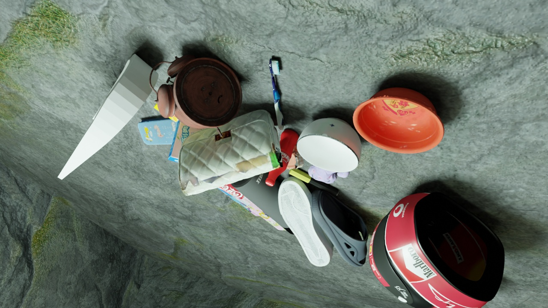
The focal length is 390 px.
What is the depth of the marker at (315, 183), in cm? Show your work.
Edge pixels: (290, 169), (338, 193)
Physical span across the view ~ 12.5 cm
Span in pixels = sqrt((338 - 290)**2 + (193 - 169)**2) = 54 px
Distance = focal length * physical span / span in pixels = 390 * 12.5 / 54 = 90.3 cm
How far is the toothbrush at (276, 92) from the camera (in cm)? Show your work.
Edge pixels: (273, 56), (279, 129)
Physical span across the view ~ 12.8 cm
Span in pixels = sqrt((279 - 273)**2 + (129 - 56)**2) = 73 px
Distance = focal length * physical span / span in pixels = 390 * 12.8 / 73 = 68.4 cm
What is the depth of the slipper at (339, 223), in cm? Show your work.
Edge pixels: (312, 191), (364, 263)
Physical span across the view ~ 21.6 cm
Span in pixels = sqrt((364 - 312)**2 + (263 - 191)**2) = 89 px
Distance = focal length * physical span / span in pixels = 390 * 21.6 / 89 = 94.7 cm
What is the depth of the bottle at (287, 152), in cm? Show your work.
Edge pixels: (291, 129), (272, 186)
Physical span across the view ~ 11.6 cm
Span in pixels = sqrt((291 - 272)**2 + (186 - 129)**2) = 60 px
Distance = focal length * physical span / span in pixels = 390 * 11.6 / 60 = 75.4 cm
